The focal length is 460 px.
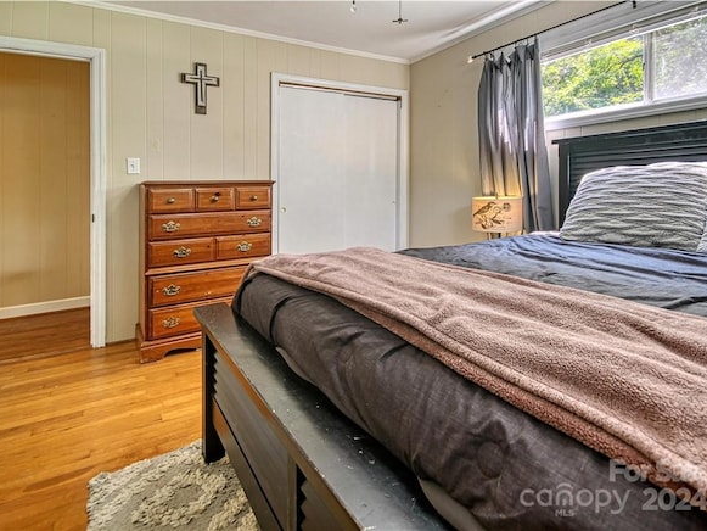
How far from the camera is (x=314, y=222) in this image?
13.3 ft

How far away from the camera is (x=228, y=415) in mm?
1524

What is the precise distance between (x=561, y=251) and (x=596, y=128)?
4.52ft

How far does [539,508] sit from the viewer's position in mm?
498

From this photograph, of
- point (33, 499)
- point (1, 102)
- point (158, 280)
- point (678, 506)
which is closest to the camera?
point (678, 506)

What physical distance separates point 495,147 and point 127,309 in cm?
294

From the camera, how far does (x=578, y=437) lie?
20.7 inches

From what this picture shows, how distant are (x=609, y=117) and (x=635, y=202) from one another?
0.92 m

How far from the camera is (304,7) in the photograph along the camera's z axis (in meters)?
3.11

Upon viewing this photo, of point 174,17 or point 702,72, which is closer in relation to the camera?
point 702,72

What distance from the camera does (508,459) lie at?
56cm

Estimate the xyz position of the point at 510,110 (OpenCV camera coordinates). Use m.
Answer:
(1.10, -1.08, 3.20)

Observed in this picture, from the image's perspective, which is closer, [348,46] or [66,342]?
[66,342]

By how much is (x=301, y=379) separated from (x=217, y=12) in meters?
3.03

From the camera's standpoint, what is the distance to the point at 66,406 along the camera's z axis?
90.9 inches

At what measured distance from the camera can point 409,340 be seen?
33.2 inches

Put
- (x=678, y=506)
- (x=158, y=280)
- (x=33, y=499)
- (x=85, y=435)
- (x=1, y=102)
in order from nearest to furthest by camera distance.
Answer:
(x=678, y=506) < (x=33, y=499) < (x=85, y=435) < (x=158, y=280) < (x=1, y=102)

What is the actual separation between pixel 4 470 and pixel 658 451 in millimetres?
2211

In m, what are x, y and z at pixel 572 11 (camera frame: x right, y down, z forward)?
(1.37, -1.59, 2.88)

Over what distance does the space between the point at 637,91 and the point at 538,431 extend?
2777 millimetres

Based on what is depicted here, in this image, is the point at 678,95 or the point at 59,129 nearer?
the point at 678,95

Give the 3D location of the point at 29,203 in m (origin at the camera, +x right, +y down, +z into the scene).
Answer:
(-2.87, -0.54, 3.98)

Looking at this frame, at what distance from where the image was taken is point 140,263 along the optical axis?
3163 millimetres
